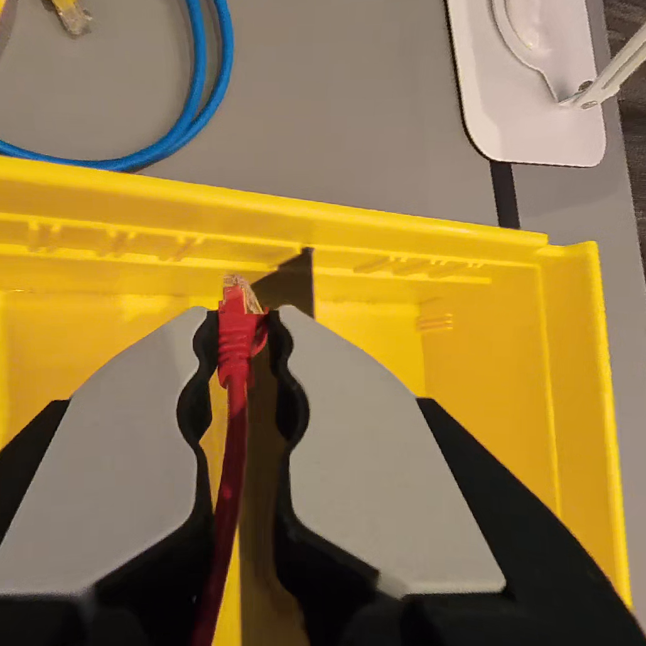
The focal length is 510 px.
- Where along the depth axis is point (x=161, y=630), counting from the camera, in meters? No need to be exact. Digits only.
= 0.19
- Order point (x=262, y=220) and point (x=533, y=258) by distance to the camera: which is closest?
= point (x=262, y=220)
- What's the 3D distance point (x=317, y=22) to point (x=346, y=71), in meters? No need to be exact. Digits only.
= 0.03
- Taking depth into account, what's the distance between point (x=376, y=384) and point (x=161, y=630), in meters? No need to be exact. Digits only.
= 0.16
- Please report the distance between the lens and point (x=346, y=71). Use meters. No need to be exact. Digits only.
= 0.32
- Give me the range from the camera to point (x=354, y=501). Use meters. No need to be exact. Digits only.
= 0.08
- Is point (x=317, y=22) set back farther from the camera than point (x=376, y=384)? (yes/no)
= yes
